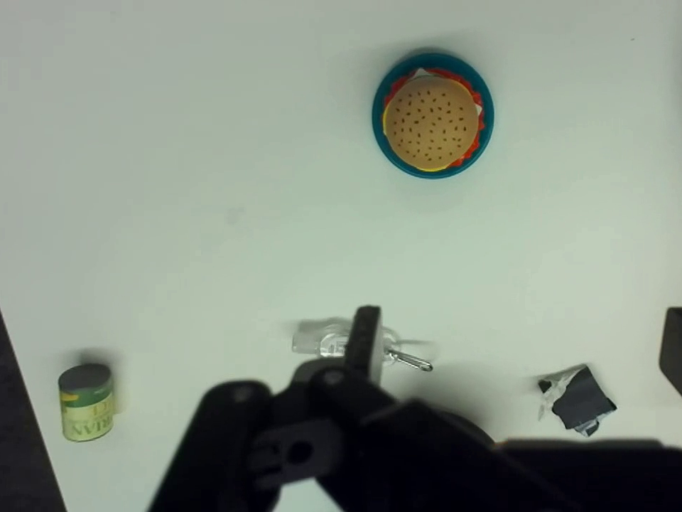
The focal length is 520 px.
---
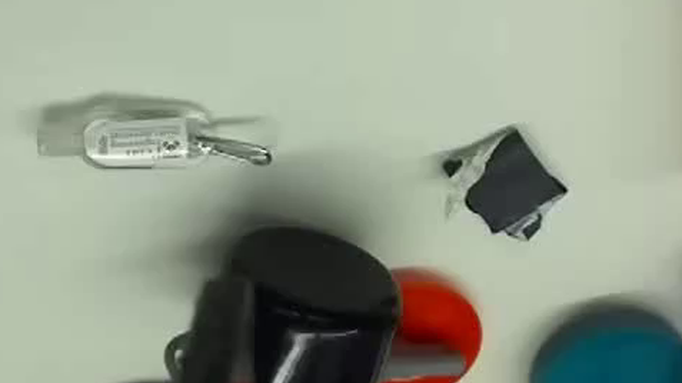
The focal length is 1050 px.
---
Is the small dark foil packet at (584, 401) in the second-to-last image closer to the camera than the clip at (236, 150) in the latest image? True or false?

true

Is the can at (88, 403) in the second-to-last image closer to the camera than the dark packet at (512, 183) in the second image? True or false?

true

